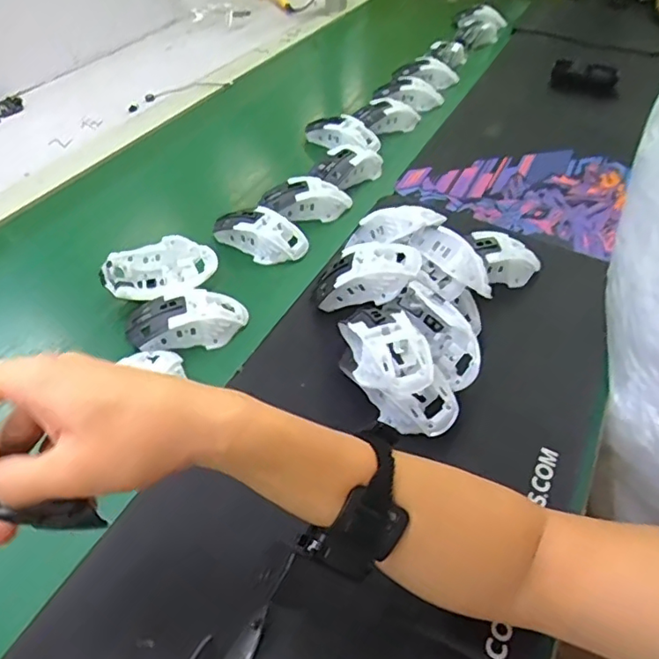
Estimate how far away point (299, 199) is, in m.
0.684
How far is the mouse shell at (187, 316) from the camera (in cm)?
54.6
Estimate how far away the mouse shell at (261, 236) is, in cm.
65.0
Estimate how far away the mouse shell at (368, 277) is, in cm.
55.4
